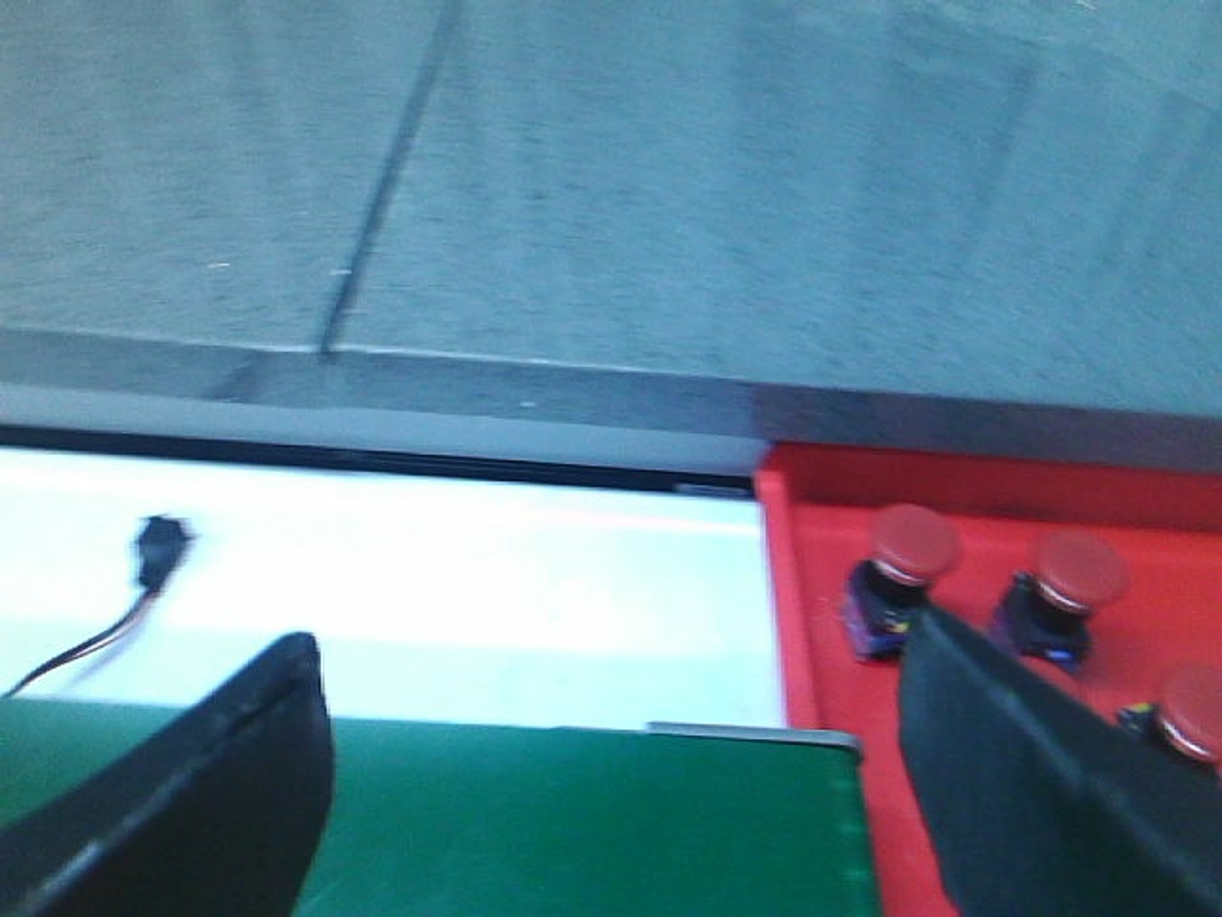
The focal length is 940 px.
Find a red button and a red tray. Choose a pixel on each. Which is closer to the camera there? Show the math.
Red button: pixel (913, 539), depth: about 39.8 cm
Red tray: pixel (821, 491), depth: about 50.0 cm
Depths: 39.8 < 50.0
Closer to the camera: red button
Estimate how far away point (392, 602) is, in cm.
45.3
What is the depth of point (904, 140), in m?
0.618
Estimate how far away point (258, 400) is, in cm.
46.4
